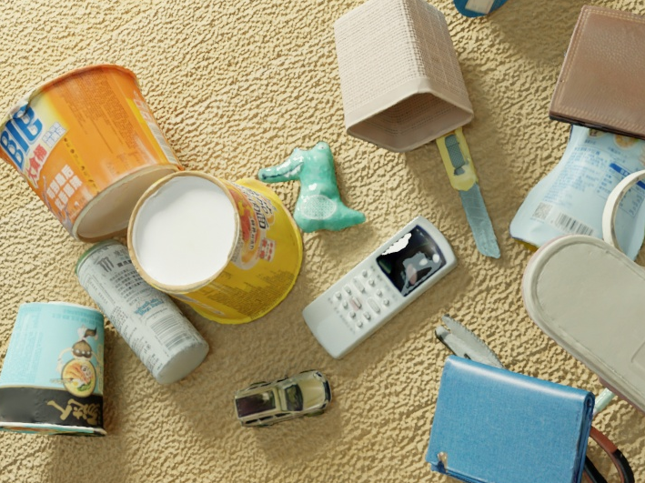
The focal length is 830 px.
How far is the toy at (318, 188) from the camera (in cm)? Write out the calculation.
Endpoints: (294, 148), (336, 230)
Actual size ≈ 8.6 cm
Size in pixels = √((336 - 294)² + (230 - 148)²) = 92 px
Depth = focal length × actual size / size in pixels = 830 × 8.6 / 92 = 77.6 cm
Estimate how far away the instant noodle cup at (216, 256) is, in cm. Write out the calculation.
Endpoints: (128, 247), (304, 247)
Actual size ≈ 16.1 cm
Size in pixels = 304 - 128 = 176 px
Depth = focal length × actual size / size in pixels = 830 × 16.1 / 176 = 75.9 cm
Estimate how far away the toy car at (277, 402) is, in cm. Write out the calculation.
Endpoints: (235, 410), (331, 389)
Actual size ≈ 9.0 cm
Size in pixels = √((331 - 235)² + (410 - 389)²) = 98 px
Depth = focal length × actual size / size in pixels = 830 × 9.0 / 98 = 76.2 cm
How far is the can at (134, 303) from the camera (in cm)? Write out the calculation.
Endpoints: (89, 248), (191, 372)
Actual size ≈ 15.5 cm
Size in pixels = √((191 - 89)² + (372 - 248)²) = 161 px
Depth = focal length × actual size / size in pixels = 830 × 15.5 / 161 = 79.9 cm
